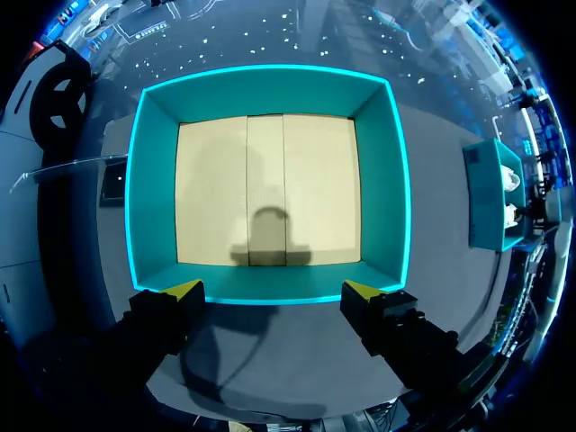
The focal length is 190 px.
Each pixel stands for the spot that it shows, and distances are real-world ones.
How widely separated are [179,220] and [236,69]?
10.97 inches

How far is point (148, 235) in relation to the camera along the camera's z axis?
23.9cm

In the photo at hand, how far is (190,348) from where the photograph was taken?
1.097ft

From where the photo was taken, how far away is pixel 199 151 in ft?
1.065

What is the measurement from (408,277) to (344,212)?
0.229 meters

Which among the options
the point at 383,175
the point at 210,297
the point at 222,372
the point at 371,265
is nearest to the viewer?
the point at 210,297

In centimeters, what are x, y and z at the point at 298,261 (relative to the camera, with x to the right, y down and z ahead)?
(3.0, 8.3, 33.5)

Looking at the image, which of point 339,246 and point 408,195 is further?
point 339,246

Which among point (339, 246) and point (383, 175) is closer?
point (383, 175)

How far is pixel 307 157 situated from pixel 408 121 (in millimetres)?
289

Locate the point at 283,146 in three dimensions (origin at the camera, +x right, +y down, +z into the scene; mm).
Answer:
(5, -125, 330)

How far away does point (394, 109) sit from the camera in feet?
0.657

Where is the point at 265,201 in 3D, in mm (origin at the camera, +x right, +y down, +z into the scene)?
(-29, -25, 331)

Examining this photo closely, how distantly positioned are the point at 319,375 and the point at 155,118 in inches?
25.47

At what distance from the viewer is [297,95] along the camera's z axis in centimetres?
26.5

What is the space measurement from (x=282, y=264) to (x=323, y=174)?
0.585 feet

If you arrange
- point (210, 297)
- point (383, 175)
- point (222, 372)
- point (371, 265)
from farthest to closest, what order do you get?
point (222, 372)
point (371, 265)
point (383, 175)
point (210, 297)

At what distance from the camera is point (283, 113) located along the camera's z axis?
326 mm

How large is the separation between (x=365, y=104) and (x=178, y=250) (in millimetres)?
441

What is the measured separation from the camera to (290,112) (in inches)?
12.74

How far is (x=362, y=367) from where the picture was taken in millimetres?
349

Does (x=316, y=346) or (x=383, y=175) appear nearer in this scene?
(x=383, y=175)

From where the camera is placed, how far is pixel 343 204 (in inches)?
13.27
